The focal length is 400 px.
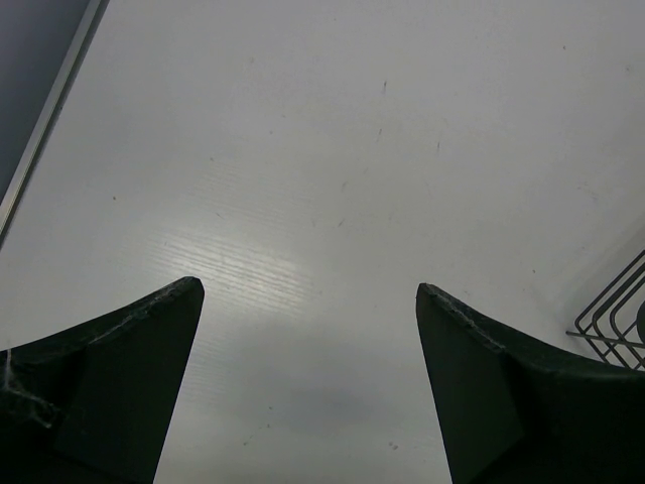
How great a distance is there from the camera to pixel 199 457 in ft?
1.094

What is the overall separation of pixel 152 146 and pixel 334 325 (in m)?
0.242

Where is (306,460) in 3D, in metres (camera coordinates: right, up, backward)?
(-0.015, -0.189, -0.343)

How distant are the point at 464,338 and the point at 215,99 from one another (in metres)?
0.365

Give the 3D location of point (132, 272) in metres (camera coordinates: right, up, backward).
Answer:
(-0.173, -0.024, -0.352)

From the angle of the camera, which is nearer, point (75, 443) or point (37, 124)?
point (75, 443)

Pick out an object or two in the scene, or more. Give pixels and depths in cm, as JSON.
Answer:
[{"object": "rack", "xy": [615, 318], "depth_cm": 39.6}]

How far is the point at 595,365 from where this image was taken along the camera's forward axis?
0.072 metres

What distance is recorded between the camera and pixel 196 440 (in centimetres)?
33.5

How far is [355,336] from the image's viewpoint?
0.365 metres

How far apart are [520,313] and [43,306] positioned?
1.461 ft

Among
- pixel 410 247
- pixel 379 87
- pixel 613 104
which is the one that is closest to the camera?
pixel 410 247

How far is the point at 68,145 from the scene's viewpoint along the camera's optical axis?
0.364 meters

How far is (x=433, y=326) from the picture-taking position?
0.409 feet

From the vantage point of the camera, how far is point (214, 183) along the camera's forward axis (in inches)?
14.73

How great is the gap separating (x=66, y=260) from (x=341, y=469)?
30.9 centimetres

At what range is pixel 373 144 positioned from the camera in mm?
399

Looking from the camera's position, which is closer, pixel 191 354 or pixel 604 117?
pixel 191 354
